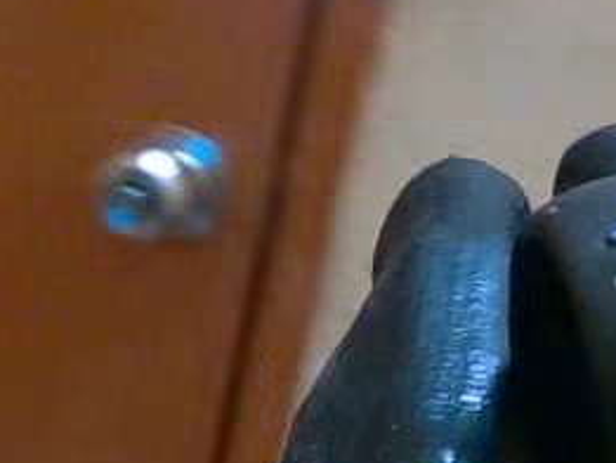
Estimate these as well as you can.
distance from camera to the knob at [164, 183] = 560 mm
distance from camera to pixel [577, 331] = 58 mm
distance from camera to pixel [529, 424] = 60 mm
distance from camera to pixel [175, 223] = 570 mm
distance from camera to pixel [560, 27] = 487 mm
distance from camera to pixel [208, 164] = 563 mm
